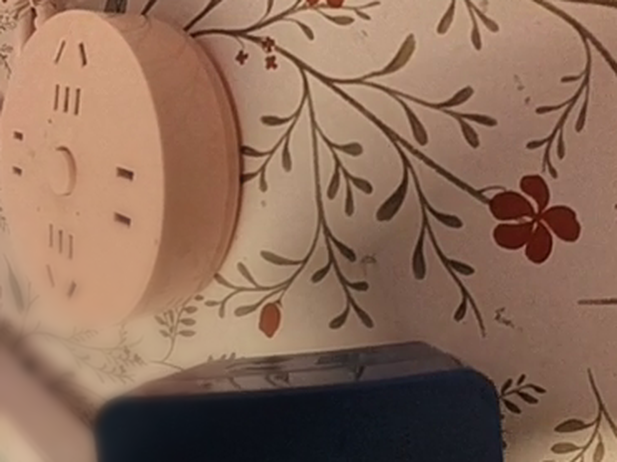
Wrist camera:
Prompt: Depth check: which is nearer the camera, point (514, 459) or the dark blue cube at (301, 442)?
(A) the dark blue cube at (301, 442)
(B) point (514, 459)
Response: A

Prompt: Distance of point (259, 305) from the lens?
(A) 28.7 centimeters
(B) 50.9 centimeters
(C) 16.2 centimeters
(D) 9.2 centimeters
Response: C

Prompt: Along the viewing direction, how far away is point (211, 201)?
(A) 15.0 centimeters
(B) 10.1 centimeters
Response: A

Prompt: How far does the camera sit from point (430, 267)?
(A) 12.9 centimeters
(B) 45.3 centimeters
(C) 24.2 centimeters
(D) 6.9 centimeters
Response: A

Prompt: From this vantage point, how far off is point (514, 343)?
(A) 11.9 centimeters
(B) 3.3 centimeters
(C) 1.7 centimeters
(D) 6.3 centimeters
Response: A

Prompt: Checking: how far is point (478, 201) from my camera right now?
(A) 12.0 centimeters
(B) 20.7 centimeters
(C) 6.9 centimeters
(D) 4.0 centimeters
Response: A

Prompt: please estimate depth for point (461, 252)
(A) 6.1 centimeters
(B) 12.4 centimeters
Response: B

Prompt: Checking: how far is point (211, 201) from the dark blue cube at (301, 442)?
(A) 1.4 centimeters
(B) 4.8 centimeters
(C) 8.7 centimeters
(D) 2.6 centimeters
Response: C

